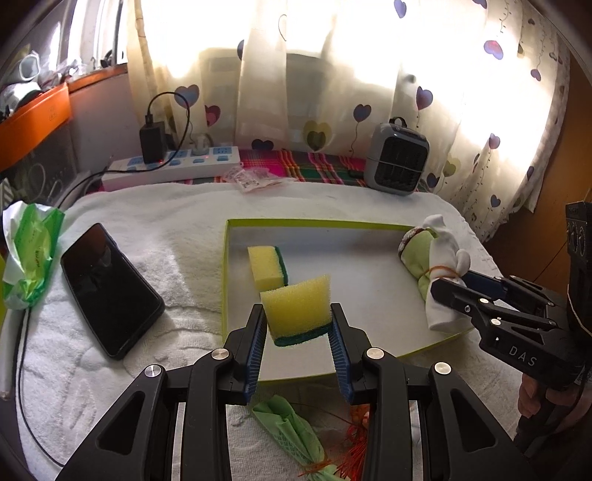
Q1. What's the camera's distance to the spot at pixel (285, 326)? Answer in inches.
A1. 3.8

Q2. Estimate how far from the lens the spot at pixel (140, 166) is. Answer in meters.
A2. 0.302

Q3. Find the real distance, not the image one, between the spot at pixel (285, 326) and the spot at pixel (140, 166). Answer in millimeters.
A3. 374

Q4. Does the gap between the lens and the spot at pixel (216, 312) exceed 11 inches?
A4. no

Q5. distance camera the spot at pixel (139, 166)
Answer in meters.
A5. 0.303

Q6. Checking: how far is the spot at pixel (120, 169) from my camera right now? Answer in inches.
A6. 11.5

